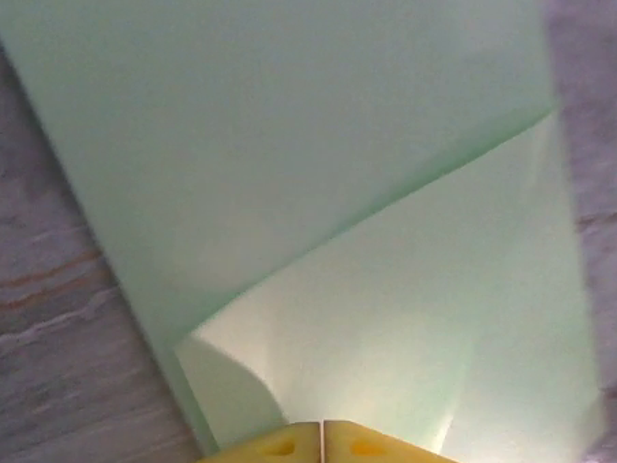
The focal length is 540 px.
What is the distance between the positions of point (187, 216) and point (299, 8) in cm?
3.7

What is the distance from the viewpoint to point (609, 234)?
0.446 feet

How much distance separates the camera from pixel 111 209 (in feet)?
0.244

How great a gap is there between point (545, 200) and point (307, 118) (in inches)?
2.54

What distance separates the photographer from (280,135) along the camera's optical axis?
86 millimetres

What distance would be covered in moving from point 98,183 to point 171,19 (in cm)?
2.5

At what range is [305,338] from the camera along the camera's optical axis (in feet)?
0.306

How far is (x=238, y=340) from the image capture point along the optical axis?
0.087 m

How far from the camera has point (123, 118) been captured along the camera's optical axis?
74 millimetres

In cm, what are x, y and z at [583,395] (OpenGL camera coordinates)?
(7.4, -4.4, -14.1)

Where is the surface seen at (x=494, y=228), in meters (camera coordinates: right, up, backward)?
(0.040, 0.001, -0.114)

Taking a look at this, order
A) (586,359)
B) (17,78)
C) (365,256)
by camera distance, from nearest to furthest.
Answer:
1. (17,78)
2. (365,256)
3. (586,359)

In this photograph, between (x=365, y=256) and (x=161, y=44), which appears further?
(x=365, y=256)

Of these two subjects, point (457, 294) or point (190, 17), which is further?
point (457, 294)

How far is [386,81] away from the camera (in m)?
0.095

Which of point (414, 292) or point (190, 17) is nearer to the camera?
point (190, 17)

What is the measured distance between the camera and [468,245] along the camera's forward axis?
111 millimetres

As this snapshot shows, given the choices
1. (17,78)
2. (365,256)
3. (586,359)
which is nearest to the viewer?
(17,78)

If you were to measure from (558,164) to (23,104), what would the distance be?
4.24 inches

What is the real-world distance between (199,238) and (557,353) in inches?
3.86

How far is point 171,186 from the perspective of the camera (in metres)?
0.078

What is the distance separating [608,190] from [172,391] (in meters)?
0.114

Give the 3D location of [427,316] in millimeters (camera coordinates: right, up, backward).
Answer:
(24, -17, -108)
